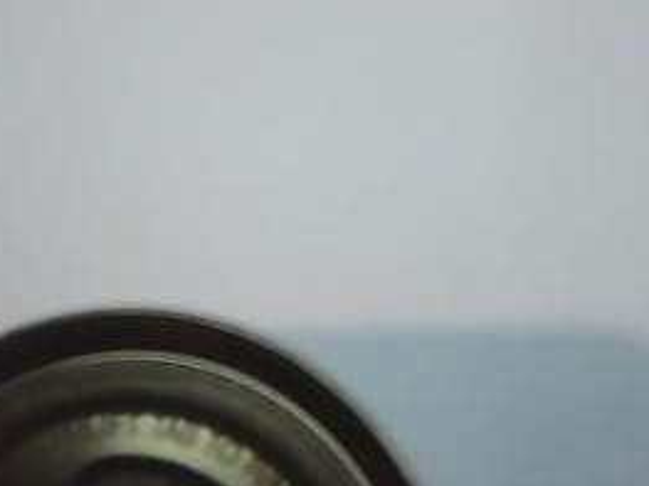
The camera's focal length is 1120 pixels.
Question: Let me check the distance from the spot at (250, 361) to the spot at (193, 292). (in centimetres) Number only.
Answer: 4.1

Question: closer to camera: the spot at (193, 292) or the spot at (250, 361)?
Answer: spot at (250, 361)

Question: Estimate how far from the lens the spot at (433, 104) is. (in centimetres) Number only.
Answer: 14.4

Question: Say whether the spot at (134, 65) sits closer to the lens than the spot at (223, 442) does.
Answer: no

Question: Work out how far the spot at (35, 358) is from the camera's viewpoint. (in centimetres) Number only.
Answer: 10.0

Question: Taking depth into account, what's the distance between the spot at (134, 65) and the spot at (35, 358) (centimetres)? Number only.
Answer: 6.1

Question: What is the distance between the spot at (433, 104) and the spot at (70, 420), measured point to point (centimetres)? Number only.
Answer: 6.8

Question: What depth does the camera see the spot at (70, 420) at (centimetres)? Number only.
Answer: 9.8

